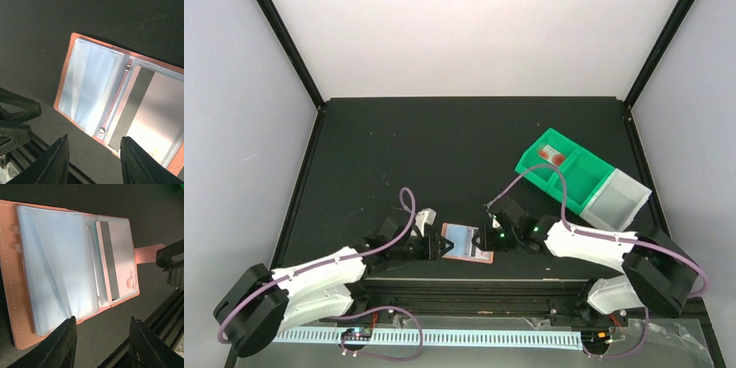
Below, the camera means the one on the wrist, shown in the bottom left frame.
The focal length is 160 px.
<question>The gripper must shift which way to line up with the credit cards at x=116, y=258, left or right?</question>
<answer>right</answer>
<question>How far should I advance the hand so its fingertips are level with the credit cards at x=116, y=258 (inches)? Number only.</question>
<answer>3.9</answer>
